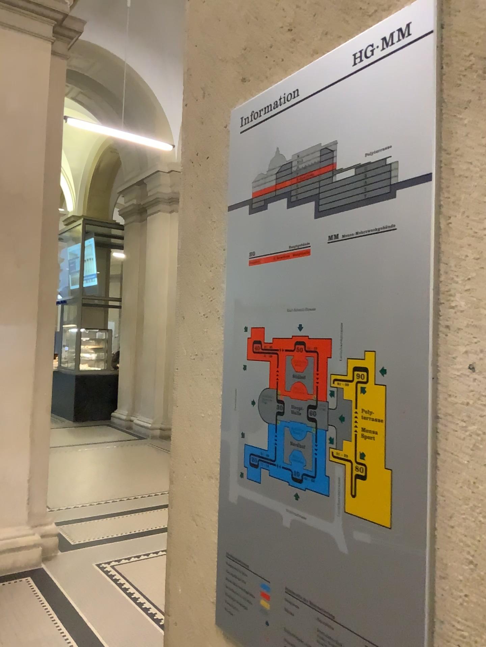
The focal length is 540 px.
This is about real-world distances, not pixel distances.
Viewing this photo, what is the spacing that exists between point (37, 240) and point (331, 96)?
3644 millimetres

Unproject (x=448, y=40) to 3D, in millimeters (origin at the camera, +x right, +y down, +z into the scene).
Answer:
(236, -317, 620)

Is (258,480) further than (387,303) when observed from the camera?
Yes

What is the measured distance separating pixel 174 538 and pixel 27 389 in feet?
10.5

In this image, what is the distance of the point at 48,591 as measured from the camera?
348 cm

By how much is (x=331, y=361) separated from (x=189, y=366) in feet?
1.31

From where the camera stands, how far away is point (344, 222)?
0.73m

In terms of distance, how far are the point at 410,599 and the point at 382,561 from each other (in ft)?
0.16

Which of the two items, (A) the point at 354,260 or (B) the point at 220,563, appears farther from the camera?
(B) the point at 220,563

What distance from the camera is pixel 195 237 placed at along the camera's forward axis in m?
1.08

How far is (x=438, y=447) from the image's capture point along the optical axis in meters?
0.61

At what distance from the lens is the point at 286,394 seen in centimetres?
81

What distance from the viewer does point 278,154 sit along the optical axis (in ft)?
2.79

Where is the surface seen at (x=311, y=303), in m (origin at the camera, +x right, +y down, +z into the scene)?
(0.10, -0.02, 0.77)

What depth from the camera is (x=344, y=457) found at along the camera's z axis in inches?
27.7

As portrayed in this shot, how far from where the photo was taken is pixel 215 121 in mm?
1027

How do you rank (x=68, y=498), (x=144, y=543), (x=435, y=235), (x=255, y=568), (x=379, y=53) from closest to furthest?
1. (x=435, y=235)
2. (x=379, y=53)
3. (x=255, y=568)
4. (x=144, y=543)
5. (x=68, y=498)

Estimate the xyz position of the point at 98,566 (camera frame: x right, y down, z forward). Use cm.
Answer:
(-103, 179, 387)

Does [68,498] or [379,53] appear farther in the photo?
[68,498]

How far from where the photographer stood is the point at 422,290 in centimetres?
62

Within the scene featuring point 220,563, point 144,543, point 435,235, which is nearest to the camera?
point 435,235

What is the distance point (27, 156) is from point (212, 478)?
370 cm

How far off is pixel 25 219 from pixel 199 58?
3.25 meters
